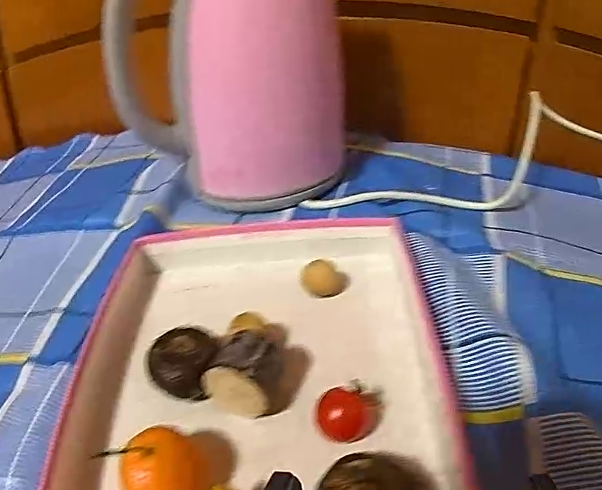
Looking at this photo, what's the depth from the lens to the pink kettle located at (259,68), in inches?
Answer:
About 13.2 inches
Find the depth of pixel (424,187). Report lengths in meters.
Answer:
About 0.415 meters
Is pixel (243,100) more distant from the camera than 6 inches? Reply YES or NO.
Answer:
YES
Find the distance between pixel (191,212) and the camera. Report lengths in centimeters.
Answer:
About 40.8 centimeters
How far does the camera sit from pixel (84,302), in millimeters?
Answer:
About 325 millimeters
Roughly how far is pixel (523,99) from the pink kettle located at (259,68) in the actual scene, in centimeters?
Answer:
About 30.4 centimeters
